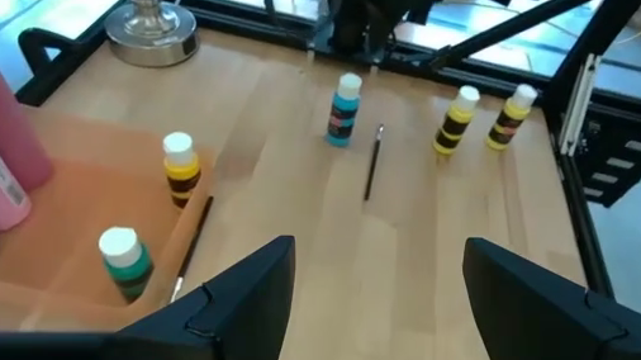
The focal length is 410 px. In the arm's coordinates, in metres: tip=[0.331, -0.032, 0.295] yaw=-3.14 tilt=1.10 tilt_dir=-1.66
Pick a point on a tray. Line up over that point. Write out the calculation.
Tray: at (12, 292)
Spot straight below the gripper: below the image
Gap right in the image ≈ -0.229 m
Gap up in the image ≈ 0.091 m
Image right, in the arm's axes = (cos(yaw), sin(yaw)) = (cos(-3.14), sin(-3.14)) = (-1.000, -0.002)
Image up, in the arm's axes = (-sin(yaw), cos(yaw)) = (0.002, -1.000)
Move = gap right * image right + gap up * image up = -0.229 * (-1.000, -0.002) + 0.091 * (0.002, -1.000) = (0.229, -0.091) m
New position = tip + move = (0.331, -0.032) + (0.229, -0.091) = (0.560, -0.123) m
Length of the move = sqrt(0.229^2 + (-0.091)^2) = 0.246 m
Lined up before moving (within 0.02 m)? 0.246 >= 0.02, so no
